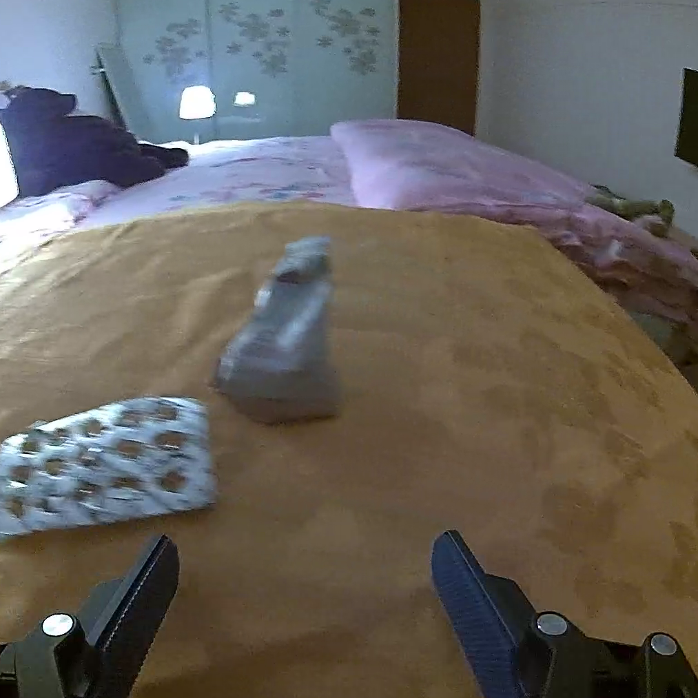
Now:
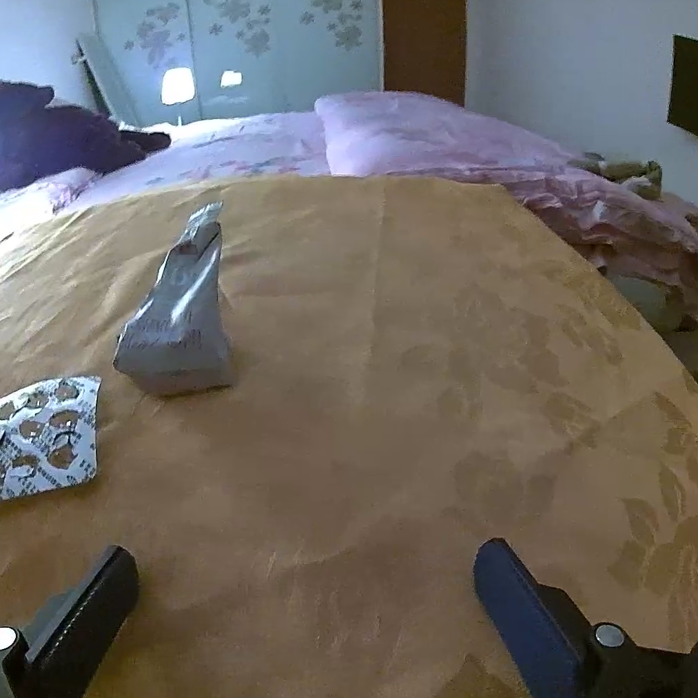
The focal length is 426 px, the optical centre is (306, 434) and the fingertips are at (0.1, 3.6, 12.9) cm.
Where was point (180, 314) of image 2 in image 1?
[292, 343]
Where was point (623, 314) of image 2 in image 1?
[655, 359]
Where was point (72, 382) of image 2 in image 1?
[168, 403]
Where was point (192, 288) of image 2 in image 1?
[300, 317]
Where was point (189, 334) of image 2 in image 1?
[303, 363]
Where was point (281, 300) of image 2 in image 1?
[362, 332]
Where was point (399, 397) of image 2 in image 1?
[490, 432]
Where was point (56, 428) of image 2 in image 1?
[160, 450]
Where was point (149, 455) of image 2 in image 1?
[266, 482]
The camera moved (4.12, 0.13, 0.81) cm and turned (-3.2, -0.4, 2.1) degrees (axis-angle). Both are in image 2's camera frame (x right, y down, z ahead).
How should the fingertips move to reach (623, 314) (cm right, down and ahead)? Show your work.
Match in image 1: (655, 359)
Lens distortion: too large to triangulate
Depth ≈ 19.4 cm
Right of the camera ≈ 18.9 cm
Down from the camera ≈ -7.1 cm
From the fingertips = (right, down, depth) - fingertips = (18.9, -7.1, 19.4) - (0.1, 3.6, 12.9) = (18.8, -10.7, 6.5) cm
Is that point where the fingertips would close? no
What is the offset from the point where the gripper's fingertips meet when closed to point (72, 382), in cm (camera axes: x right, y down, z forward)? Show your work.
Match in image 1: (168, 403)
Lens distortion: too large to triangulate
Depth ≈ 15.2 cm
Right of the camera ≈ -9.5 cm
Down from the camera ≈ -2.1 cm
From the fingertips = (right, down, depth) - fingertips = (-9.5, -2.1, 15.2) - (0.1, 3.6, 12.9) = (-9.6, -5.7, 2.3) cm
Is that point where the fingertips would close? no
